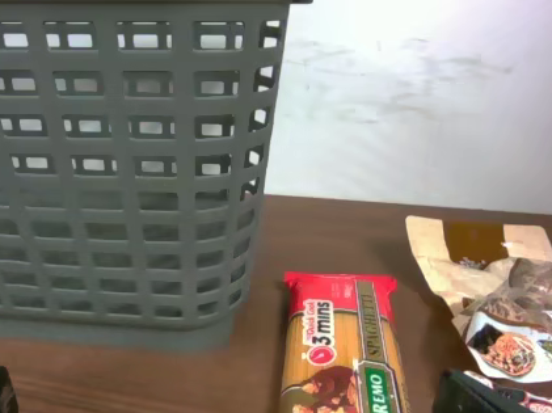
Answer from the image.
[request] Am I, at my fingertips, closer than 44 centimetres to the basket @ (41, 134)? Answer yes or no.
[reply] Yes
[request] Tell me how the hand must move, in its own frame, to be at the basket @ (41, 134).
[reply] Left: 11.0 centimetres / up: 2.0 centimetres / forward: 18.0 centimetres
